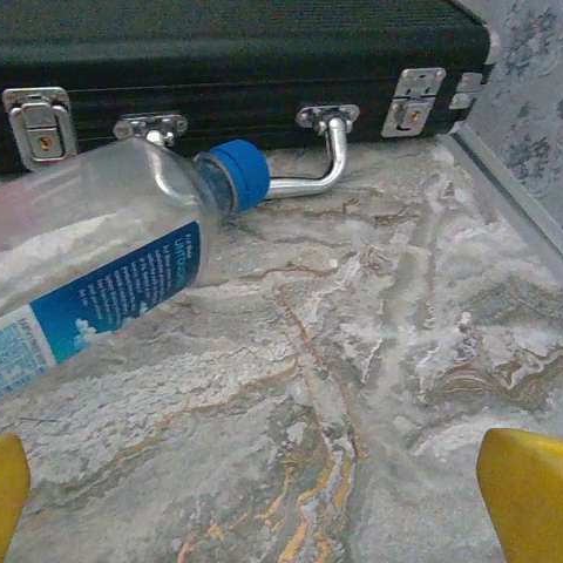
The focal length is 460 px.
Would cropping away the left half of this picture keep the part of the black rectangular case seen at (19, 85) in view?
no
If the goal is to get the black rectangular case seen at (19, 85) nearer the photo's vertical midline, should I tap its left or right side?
left
